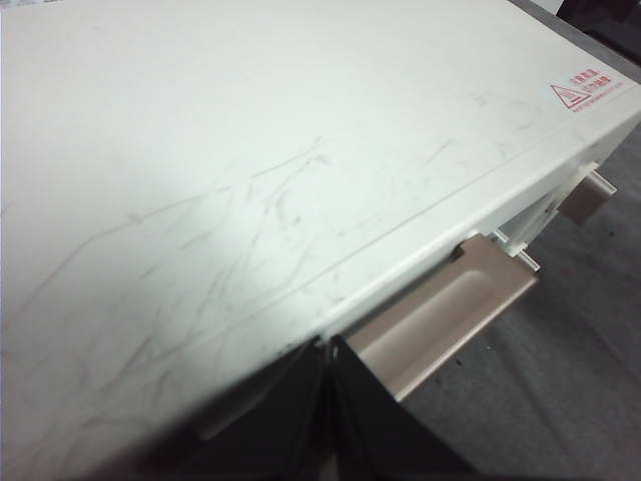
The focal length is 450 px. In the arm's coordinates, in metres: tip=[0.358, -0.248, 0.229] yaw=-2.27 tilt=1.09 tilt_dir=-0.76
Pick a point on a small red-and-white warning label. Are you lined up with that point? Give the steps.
Small red-and-white warning label: at (586, 92)
Going straight down, the gripper lands at: (331, 350)
Error right in the picture ≈ 0.124 m
Error up in the picture ≈ 0.143 m
Picture right, in the arm's axes = (cos(yaw), sin(yaw)) = (cos(-2.27), sin(-2.27)) = (-0.644, -0.765)
Picture up, in the arm's axes = (-sin(yaw), cos(yaw)) = (0.765, -0.644)
Move = error right × picture right + error up × picture up = 0.124 × (-0.644, -0.765) + 0.143 × (0.765, -0.644) = (0.030, -0.187) m
Goal = tip + move = (0.358, -0.248) + (0.030, -0.187) = (0.388, -0.435) m
Length of the move = √(0.030² + (-0.187)²) = 0.189 m
Lined up (within 0.02 m)? 0.189 ≥ 0.02, so no
